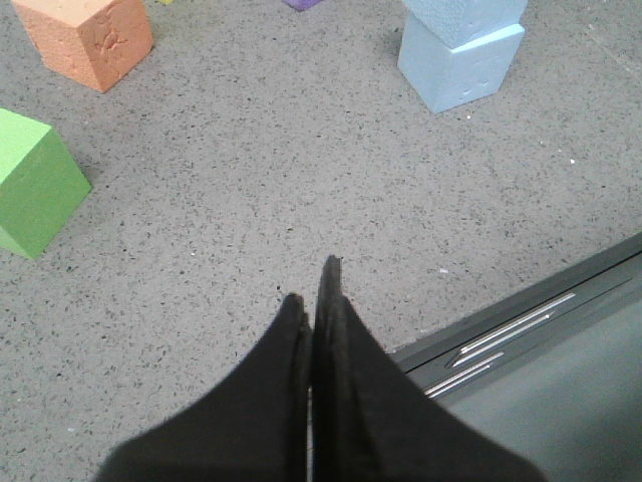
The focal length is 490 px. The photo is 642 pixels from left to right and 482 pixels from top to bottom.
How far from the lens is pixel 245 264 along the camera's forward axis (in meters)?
0.310

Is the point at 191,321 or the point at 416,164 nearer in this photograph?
the point at 191,321

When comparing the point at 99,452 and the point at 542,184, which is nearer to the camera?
the point at 99,452

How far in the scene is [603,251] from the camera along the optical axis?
0.326 m

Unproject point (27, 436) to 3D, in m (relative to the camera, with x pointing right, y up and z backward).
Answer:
(-0.152, -0.113, -0.256)

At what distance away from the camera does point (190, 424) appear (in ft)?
0.213

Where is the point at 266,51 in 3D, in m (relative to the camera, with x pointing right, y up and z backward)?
(-0.046, 0.139, -0.412)

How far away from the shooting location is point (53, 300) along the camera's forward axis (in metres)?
0.294

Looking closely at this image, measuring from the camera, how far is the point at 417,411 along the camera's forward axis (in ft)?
0.236

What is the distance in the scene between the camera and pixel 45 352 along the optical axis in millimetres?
278

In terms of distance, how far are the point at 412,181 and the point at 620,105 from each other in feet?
0.615

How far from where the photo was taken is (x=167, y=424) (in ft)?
0.213

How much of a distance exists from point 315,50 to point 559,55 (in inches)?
8.10

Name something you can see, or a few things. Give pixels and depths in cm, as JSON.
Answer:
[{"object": "green cube", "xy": [32, 181], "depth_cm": 28.3}]

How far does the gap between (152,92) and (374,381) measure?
356 millimetres

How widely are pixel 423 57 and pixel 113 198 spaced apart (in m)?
0.240

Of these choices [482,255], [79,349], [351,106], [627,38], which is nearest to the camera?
[79,349]

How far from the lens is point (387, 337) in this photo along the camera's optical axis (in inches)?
11.37
